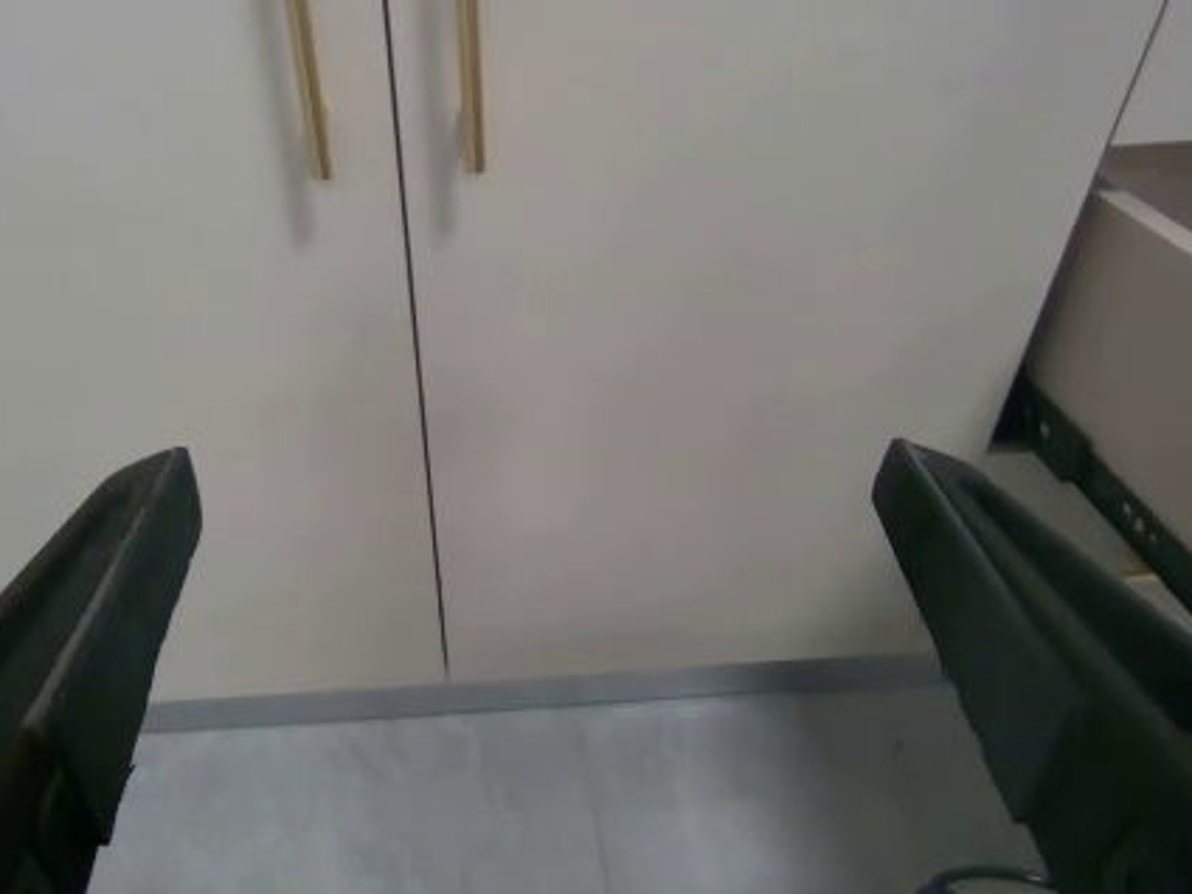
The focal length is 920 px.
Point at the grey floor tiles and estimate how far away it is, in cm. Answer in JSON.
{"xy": [507, 841], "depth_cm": 81.4}
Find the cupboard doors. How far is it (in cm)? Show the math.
Pixel: (707, 335)
Opposite edges: (420, 338), (1024, 338)
Span in the image = 1024 − 420 = 604 px
True span ≈ 40.7 cm
Distance from the camera = focal length × true span / span in the image = 920 × 40.7 / 604 = 62.0 cm
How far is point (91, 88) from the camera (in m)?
0.48
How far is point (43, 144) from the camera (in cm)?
50.2
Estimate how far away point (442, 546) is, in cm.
70.9
